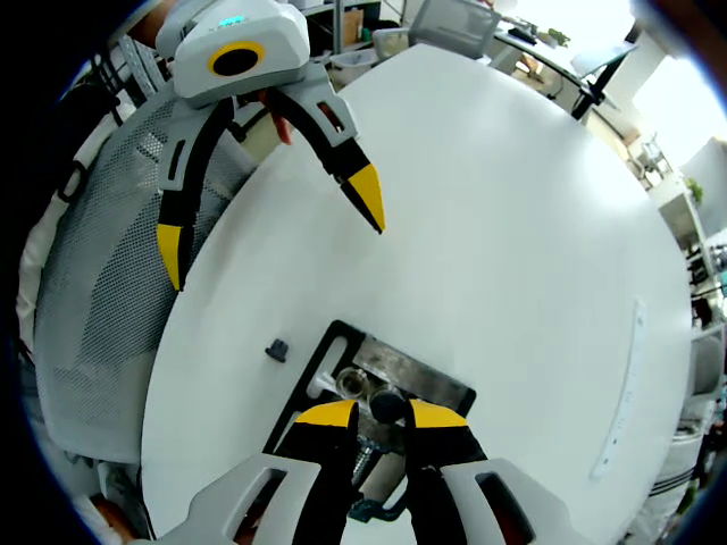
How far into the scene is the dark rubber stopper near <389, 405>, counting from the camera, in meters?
approx. 0.118 m
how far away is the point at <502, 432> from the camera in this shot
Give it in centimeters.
approx. 18.0 cm
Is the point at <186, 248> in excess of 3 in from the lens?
yes
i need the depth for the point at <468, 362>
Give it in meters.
approx. 0.195 m
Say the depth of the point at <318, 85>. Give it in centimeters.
approx. 11.2 cm
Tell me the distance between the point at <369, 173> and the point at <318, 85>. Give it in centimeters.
approx. 7.4 cm
